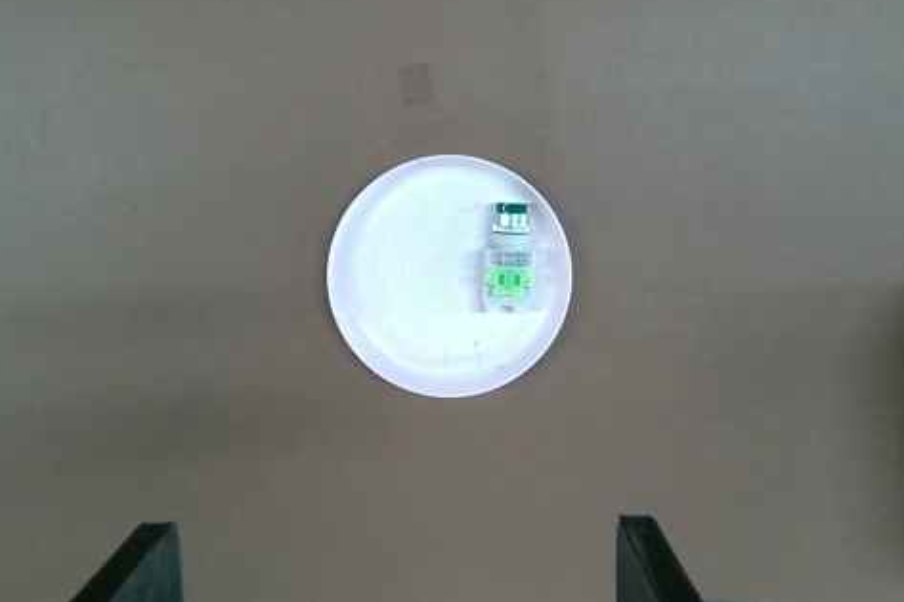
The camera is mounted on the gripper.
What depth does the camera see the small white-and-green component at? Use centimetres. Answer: About 54.5 centimeters
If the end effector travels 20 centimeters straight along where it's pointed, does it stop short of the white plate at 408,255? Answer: Yes
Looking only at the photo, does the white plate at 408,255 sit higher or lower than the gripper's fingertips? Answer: Higher
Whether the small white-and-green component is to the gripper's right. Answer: Yes
